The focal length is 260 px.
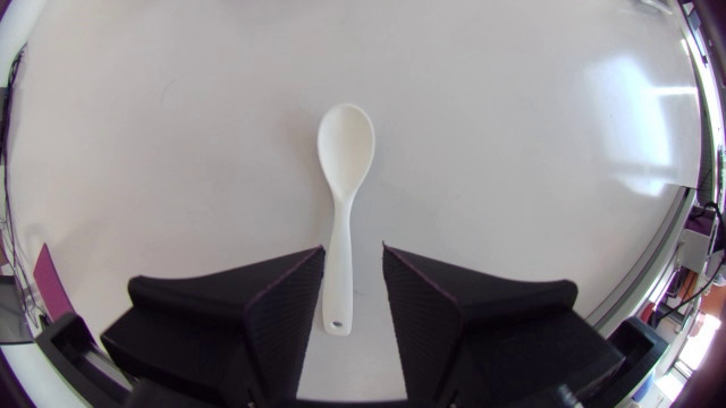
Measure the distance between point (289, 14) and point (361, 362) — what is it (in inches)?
8.75

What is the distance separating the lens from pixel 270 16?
120 millimetres

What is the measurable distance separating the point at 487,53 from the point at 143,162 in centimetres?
22.8

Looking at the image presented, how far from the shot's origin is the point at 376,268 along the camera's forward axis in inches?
5.33

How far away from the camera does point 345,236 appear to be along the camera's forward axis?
0.427 ft

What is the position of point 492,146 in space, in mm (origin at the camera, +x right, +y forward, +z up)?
(78, 127, 21)

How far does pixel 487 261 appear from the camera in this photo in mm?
135

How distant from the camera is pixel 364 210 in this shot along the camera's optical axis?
0.433 feet

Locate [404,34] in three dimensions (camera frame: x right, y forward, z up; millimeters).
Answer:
(28, 121, 82)

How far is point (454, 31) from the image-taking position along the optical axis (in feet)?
0.393

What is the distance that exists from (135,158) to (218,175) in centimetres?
7.6

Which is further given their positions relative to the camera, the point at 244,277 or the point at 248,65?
the point at 248,65

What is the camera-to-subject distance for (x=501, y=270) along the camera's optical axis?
0.444 feet

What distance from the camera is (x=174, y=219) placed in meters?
0.135

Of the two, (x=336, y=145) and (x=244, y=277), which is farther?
(x=336, y=145)

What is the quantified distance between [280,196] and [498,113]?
129 millimetres

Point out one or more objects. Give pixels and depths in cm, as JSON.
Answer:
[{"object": "white plastic spoon", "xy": [344, 210], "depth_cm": 12.8}, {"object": "bench", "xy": [512, 135], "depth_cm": 12.6}]
